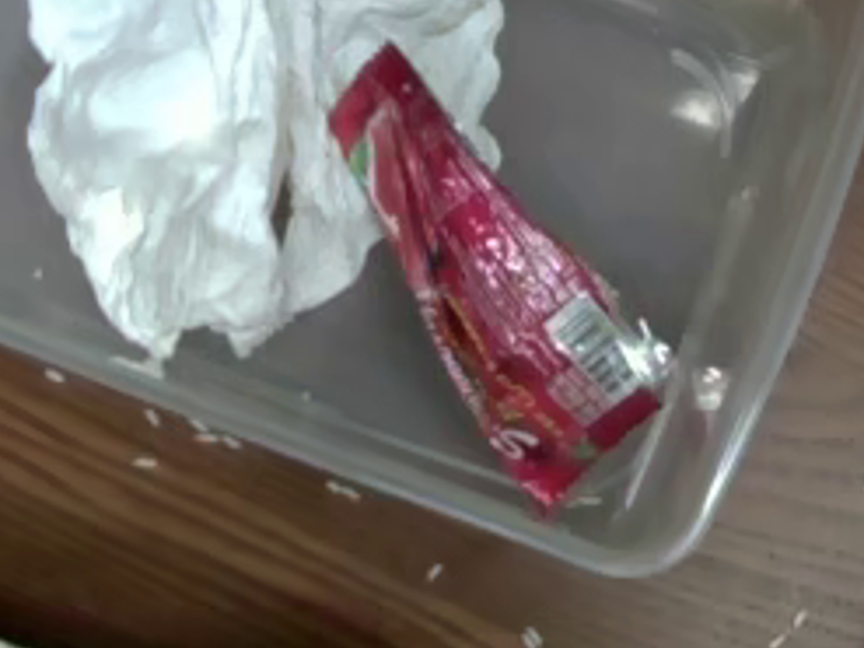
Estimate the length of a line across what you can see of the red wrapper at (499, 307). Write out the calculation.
Real size: about 13.1 cm
Edge pixels: (334, 109), (614, 445)
Size in the image = sqrt((614 - 334)^2 + (445 - 109)^2) = 437 px
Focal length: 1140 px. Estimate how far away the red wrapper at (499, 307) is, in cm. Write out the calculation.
Depth = focal length * real size / size in the image = 1140 * 13.1 / 437 = 34.2 cm
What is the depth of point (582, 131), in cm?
37.7
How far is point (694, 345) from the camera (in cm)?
36.1
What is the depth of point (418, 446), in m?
0.357
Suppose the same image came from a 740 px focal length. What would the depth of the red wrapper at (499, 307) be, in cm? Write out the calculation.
Depth = focal length * real size / size in the image = 740 * 13.1 / 437 = 22.2 cm
